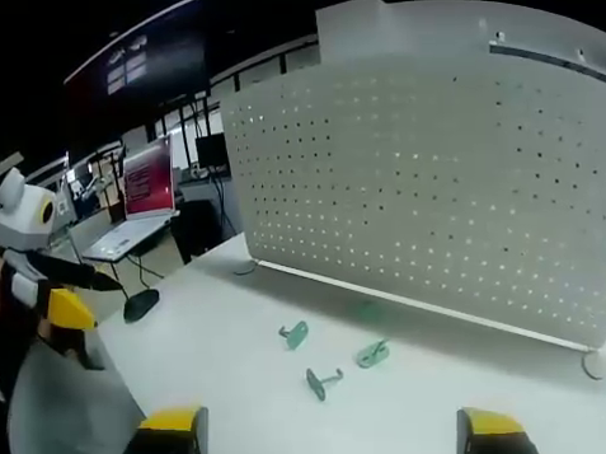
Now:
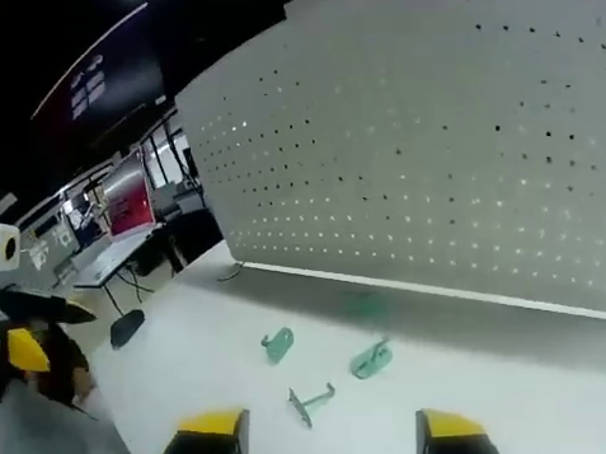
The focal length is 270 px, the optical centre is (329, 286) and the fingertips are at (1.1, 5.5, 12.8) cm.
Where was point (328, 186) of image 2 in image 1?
[351, 209]
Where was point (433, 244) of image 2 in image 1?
[431, 270]
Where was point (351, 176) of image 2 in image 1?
[371, 204]
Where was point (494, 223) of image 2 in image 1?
[481, 259]
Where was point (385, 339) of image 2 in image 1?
[384, 339]
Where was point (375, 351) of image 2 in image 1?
[377, 348]
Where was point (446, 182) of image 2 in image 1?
[447, 222]
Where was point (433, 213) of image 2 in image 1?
[434, 244]
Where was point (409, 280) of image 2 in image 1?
[405, 295]
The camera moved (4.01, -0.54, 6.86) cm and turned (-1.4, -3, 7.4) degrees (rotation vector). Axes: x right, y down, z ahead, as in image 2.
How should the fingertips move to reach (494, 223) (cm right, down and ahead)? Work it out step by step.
Match in image 1: (481, 259)
Lens distortion: too large to triangulate
Depth by eye ≈ 23.6 cm
Right of the camera ≈ 17.2 cm
Down from the camera ≈ -6.5 cm
Offset = (right, down, depth) − fingertips = (17.2, -6.5, 23.6) − (1.1, 5.5, 12.8) = (16.1, -12.0, 10.8) cm
Between the fingers? no
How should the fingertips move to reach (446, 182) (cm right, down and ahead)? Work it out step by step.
Match in image 1: (447, 222)
Lens distortion: too large to triangulate
Depth by eye ≈ 24.0 cm
Right of the camera ≈ 11.9 cm
Down from the camera ≈ -10.5 cm
Offset = (right, down, depth) − fingertips = (11.9, -10.5, 24.0) − (1.1, 5.5, 12.8) = (10.8, -16.0, 11.2) cm
Between the fingers? no
